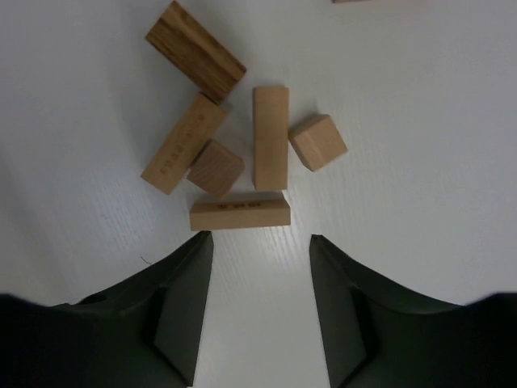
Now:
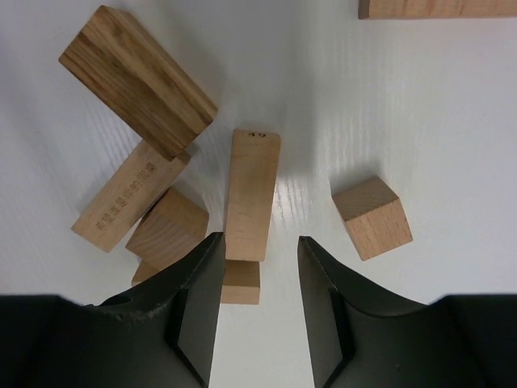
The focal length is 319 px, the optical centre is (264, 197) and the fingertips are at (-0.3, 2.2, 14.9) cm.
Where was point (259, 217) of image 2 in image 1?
[279, 151]
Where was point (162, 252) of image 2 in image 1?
[215, 178]
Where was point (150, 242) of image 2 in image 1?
[205, 171]
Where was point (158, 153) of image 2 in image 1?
[208, 100]
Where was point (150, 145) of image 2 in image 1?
[203, 95]
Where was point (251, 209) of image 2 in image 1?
[273, 145]
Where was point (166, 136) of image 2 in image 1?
[215, 83]
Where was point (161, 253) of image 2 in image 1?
[214, 179]
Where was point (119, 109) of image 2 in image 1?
[184, 67]
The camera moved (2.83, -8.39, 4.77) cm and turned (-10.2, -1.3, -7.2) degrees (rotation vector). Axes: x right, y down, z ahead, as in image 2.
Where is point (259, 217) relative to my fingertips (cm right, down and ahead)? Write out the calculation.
Same point in image 1: (279, 151)
Lens distortion: small
Corrected for the turn = (279, 151) rotated by (10.2, 1.3, 7.2) degrees = (297, 94)
Disparity in y = 94 − 217 = -123 px
Pixels from centre = 94 − 197 = -103 px
Depth = (focal length × move down − pixels from centre × move ahead) / disparity = (319 × (-8.39) − (-103) × 4.77) / (-123) = (-2676.41 − (-491.31)) / (-123) = -2185.1 / (-123) = 17.8 cm
Right of the camera = (x − centre x) × depth / focal length = (259 − 264) × 17.8 / 319 = -0.3 cm
Down from the camera = (y − centre y) × depth / focal length = (217 − 197) × 17.8 / 319 = 1.1 cm
Offset = (right, down, depth) − fingertips = (-0.3, 1.1, 17.8) − (-0.3, 2.2, 14.9) = (0.0, -1.1, 2.9) cm
If I closed now, would that point be between the fingertips? no
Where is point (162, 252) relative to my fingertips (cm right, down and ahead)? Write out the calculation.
Same point in image 1: (215, 178)
Lens distortion: small
Corrected for the turn = (215, 178) rotated by (10.2, 1.3, 7.2) degrees = (228, 114)
Disparity in y = 114 − 252 = -138 px
Pixels from centre = 114 − 197 = -83 px
Depth = (focal length × move down − pixels from centre × move ahead) / disparity = (319 × (-8.39) − (-83) × 4.77) / (-138) = (-2676.41 − (-395.91)) / (-138) = -2280.5 / (-138) = 16.5 cm
Right of the camera = (x − centre x) × depth / focal length = (162 − 264) × 16.5 / 319 = -5.3 cm
Down from the camera = (y − centre y) × depth / focal length = (252 − 197) × 16.5 / 319 = 2.8 cm
Offset = (right, down, depth) − fingertips = (-5.3, 2.8, 16.5) − (-0.3, 2.2, 14.9) = (-5.0, 0.6, 1.6) cm
If I closed now, would that point be between the fingertips? maybe
